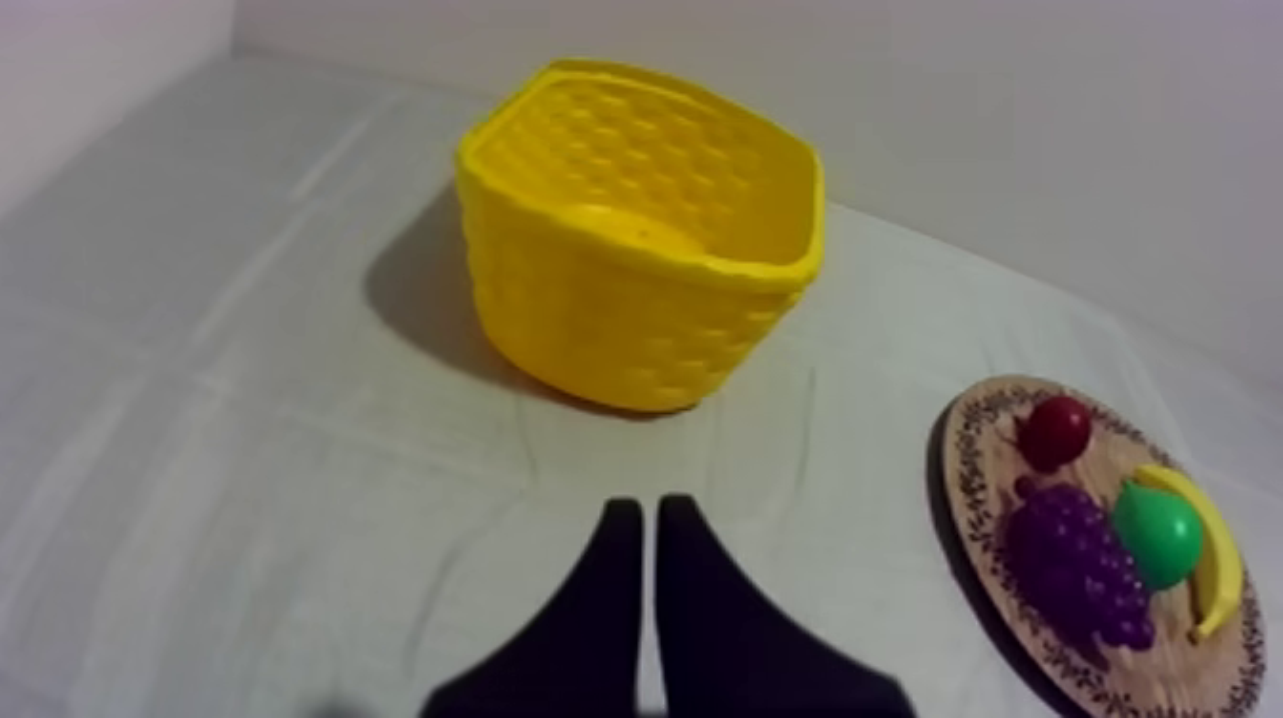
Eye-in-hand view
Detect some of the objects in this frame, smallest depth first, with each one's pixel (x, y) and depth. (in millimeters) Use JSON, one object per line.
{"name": "purple grape bunch", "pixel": [1064, 554], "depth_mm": 353}
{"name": "round wooden plate", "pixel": [1222, 676], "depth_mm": 353}
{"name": "green toy fruit", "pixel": [1161, 531], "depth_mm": 378}
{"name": "yellow toy banana", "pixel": [1219, 575], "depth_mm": 397}
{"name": "red toy fruit", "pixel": [1058, 430], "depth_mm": 457}
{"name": "yellow plastic basket", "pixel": [632, 233], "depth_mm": 536}

